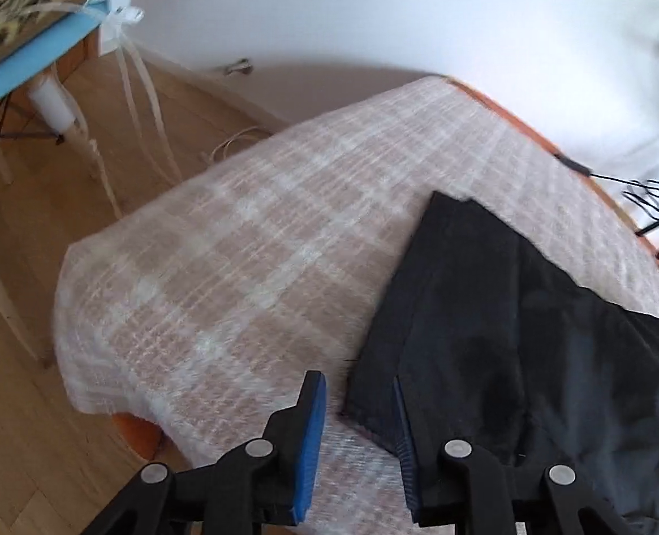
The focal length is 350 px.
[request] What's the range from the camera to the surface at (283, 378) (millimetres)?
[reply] 148 millimeters
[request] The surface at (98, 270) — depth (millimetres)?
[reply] 156 millimeters
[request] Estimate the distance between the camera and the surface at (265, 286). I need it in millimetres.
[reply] 174 millimeters
